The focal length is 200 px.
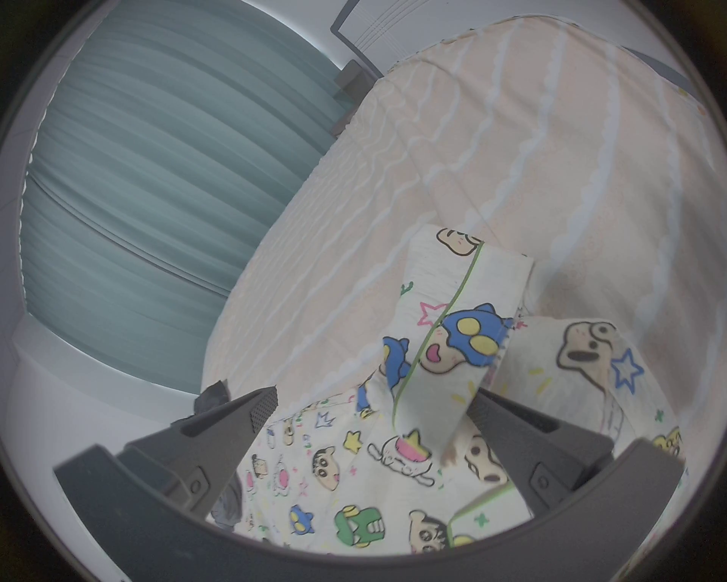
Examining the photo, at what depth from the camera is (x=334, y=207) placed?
41.7 cm

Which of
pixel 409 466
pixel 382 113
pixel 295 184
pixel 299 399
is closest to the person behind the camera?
pixel 409 466

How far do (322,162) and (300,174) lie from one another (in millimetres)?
454

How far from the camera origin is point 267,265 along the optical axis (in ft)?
2.10

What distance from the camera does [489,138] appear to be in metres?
0.17

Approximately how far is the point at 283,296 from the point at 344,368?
0.27 m

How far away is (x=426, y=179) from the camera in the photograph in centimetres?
21.5

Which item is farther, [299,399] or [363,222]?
[363,222]

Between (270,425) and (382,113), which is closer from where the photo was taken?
(270,425)

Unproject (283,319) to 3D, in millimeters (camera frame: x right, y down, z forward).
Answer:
(-161, 57, 373)

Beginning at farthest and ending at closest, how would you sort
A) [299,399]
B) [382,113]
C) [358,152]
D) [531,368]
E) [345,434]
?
[358,152]
[382,113]
[299,399]
[345,434]
[531,368]

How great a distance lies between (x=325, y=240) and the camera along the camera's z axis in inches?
14.72

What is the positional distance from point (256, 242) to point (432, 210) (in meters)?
1.36

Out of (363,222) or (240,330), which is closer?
(363,222)

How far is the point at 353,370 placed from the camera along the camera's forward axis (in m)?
0.20

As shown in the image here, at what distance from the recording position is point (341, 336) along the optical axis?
0.757 feet

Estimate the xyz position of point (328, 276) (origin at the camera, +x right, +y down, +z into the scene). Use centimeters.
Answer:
(-5.7, -2.3, 31.0)

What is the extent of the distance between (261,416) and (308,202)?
659 mm

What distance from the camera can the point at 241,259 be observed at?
1.27m

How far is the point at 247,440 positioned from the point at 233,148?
4.627 feet

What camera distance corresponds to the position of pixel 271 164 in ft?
3.34

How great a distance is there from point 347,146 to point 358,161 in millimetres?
226

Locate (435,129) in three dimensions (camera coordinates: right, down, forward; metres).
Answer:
(0.108, -0.243, 0.233)
